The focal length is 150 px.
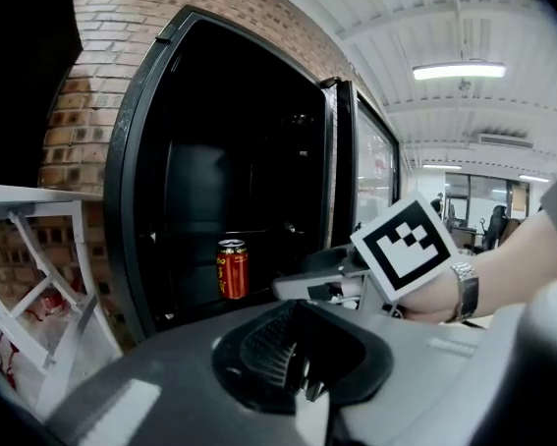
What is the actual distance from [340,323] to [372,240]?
0.07 metres

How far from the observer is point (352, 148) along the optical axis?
26.6cm

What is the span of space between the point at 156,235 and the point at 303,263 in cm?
23.5

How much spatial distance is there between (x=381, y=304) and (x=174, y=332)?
14.6 centimetres

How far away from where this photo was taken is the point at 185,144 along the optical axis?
39.1cm

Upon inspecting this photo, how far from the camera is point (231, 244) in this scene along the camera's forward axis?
0.29m

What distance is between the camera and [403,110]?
5.643 ft

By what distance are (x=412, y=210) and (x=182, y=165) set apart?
1.719 ft

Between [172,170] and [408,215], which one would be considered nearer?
[408,215]

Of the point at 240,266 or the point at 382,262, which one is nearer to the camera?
the point at 382,262

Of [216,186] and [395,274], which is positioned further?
[216,186]

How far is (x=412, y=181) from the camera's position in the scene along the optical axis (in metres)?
3.37

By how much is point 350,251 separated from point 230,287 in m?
0.23

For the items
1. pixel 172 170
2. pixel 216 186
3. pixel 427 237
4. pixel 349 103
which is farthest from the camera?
pixel 216 186

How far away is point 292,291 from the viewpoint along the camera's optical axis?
160 mm

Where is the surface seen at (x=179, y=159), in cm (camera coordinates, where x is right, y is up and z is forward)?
(-29.7, 18.9, 38.8)

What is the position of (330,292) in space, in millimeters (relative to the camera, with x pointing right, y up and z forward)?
(52, -71, 136)

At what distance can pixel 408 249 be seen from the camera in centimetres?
8.5

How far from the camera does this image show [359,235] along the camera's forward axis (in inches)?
4.21

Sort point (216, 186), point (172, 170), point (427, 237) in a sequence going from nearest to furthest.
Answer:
1. point (427, 237)
2. point (172, 170)
3. point (216, 186)

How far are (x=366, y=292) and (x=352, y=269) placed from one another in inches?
0.93

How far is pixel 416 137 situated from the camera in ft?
7.74

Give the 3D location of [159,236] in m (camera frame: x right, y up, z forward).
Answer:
(-0.191, -0.019, 0.206)
